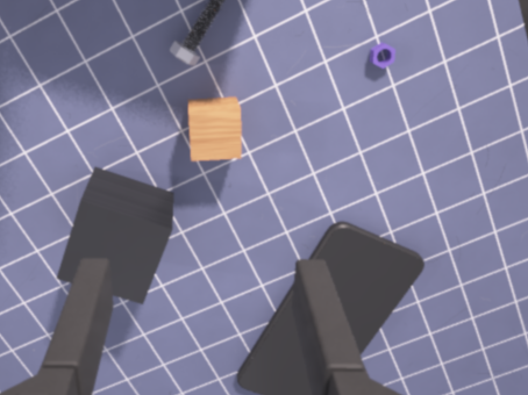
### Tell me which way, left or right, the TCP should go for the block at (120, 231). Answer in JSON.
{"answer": "left"}

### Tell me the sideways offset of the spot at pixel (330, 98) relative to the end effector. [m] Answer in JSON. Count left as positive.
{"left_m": -0.082}

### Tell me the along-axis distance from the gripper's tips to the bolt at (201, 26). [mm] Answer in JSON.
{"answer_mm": 202}

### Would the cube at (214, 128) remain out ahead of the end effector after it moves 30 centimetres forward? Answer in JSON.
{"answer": false}

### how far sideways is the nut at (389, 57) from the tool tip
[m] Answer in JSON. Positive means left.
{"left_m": -0.114}

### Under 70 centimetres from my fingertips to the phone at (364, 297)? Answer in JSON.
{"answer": true}

